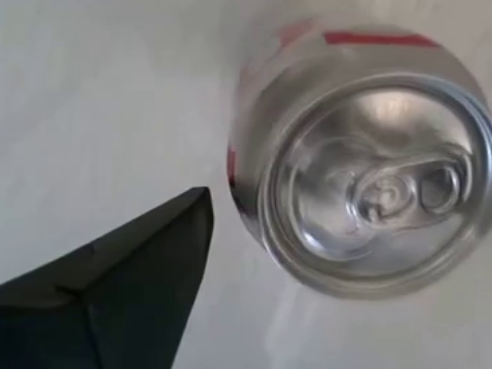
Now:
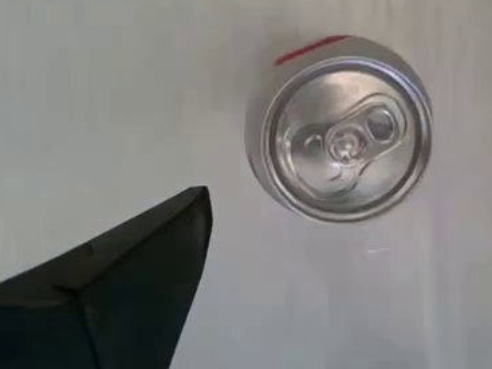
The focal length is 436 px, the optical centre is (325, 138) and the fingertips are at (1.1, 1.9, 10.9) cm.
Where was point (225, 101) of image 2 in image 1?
[182, 58]
